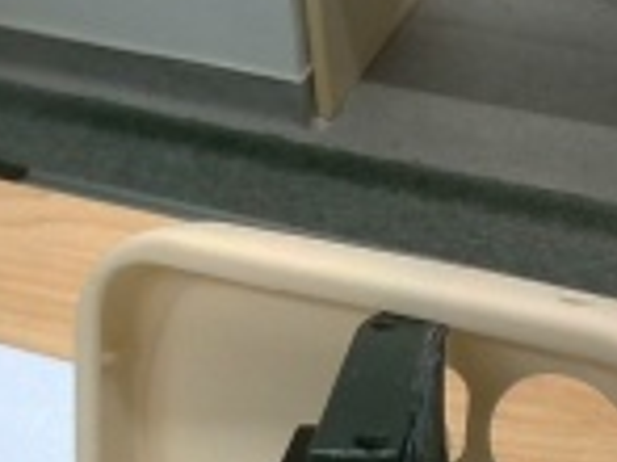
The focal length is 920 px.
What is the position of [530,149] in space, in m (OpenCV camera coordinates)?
(0.362, -0.134, 1.462)

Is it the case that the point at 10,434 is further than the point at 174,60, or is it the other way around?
the point at 174,60

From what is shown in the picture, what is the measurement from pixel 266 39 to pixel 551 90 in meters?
0.499

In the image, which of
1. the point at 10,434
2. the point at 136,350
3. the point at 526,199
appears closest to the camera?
the point at 136,350

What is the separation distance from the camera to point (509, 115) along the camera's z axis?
154.2cm

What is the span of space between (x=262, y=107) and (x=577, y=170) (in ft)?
1.726

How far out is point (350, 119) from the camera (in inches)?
61.63

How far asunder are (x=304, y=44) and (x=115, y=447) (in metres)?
1.376

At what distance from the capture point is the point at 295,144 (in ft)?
4.997

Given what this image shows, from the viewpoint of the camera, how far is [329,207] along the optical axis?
140.0 cm

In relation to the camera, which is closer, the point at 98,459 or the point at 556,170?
the point at 98,459

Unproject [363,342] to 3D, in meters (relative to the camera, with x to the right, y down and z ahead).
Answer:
(0.006, 0.012, 0.096)

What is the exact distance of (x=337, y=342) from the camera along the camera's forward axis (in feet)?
0.402

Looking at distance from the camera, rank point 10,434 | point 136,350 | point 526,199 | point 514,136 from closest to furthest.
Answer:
point 136,350, point 10,434, point 526,199, point 514,136

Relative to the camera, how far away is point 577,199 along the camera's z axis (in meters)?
1.354

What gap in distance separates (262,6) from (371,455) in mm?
1427

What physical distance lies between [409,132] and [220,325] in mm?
1414

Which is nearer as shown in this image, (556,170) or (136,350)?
(136,350)

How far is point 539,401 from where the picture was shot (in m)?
0.298

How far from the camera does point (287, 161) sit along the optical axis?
1492mm

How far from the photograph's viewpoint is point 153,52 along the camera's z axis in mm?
1604

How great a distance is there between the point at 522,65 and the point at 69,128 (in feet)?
2.560

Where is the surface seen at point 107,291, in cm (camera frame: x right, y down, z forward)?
(-2.6, 0.9, 13.1)
